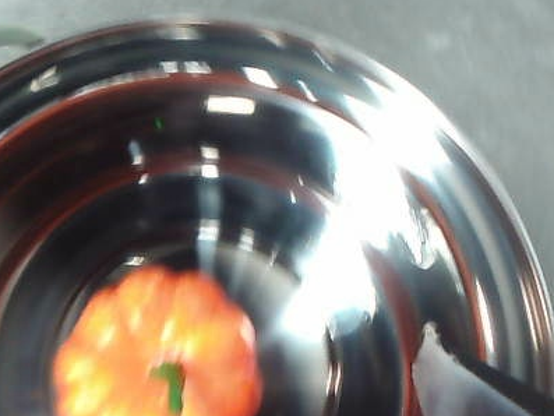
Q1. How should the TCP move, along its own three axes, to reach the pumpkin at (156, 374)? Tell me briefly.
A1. Approximately 1.4 cm to the left, 5.6 cm down and 7.3 cm forward.

